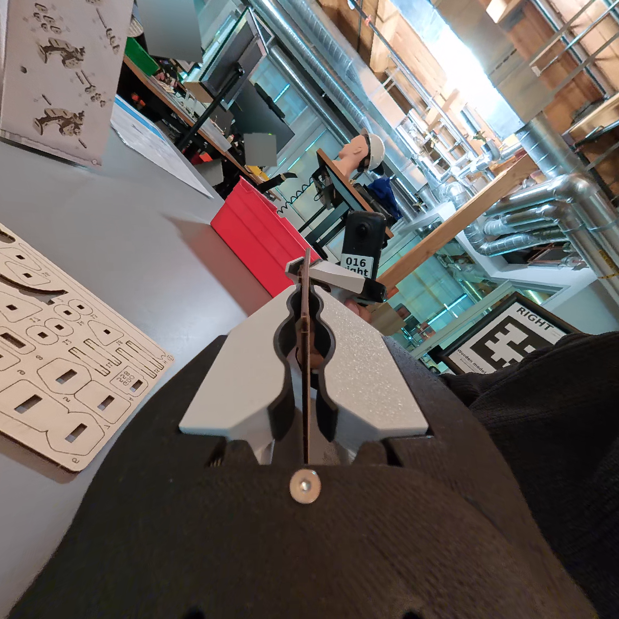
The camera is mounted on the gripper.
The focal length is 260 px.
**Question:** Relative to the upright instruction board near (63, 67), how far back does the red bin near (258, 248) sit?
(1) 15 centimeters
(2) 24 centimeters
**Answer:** (2) 24 centimeters

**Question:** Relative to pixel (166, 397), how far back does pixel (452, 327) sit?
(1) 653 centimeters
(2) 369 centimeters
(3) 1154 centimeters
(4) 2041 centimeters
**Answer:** (2) 369 centimeters

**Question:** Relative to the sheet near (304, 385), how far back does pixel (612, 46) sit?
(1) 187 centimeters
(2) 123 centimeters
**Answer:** (1) 187 centimeters

